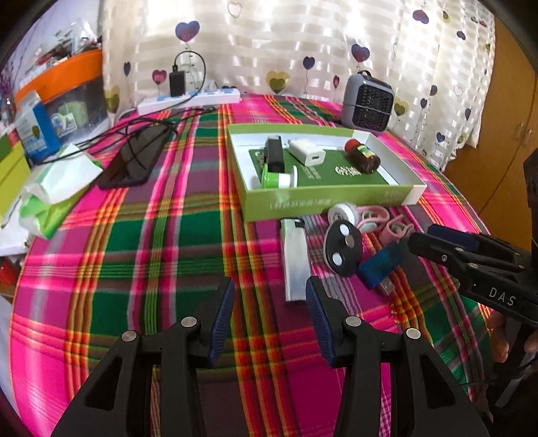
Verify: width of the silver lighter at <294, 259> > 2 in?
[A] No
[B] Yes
[A] No

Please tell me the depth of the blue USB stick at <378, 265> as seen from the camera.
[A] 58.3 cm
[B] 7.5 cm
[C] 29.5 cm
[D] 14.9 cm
[D] 14.9 cm

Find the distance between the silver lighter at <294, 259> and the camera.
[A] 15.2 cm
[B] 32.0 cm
[A] 15.2 cm

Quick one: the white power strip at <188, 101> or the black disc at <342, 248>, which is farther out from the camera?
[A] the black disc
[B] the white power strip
[B] the white power strip

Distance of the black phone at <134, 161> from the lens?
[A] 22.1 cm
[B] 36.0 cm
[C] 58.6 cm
[A] 22.1 cm

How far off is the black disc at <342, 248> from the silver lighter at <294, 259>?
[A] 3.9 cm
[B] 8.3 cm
[A] 3.9 cm

